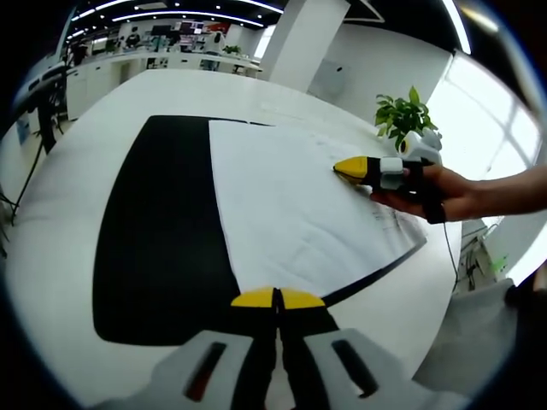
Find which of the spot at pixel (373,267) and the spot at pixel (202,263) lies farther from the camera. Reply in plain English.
Of the spot at pixel (373,267) and the spot at pixel (202,263), the one with the larger depth is the spot at pixel (373,267).
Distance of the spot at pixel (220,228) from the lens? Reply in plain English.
Looking through the camera, the spot at pixel (220,228) is about 147mm away.
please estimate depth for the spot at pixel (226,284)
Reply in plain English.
The spot at pixel (226,284) lies at roughly 117mm from the camera.
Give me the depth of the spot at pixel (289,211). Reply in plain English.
Looking through the camera, the spot at pixel (289,211) is about 184mm away.
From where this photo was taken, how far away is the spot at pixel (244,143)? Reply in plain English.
The z-distance from the camera to the spot at pixel (244,143) is 252mm.
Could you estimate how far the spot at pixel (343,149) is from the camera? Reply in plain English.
From where the picture was taken, the spot at pixel (343,149) is about 380mm away.
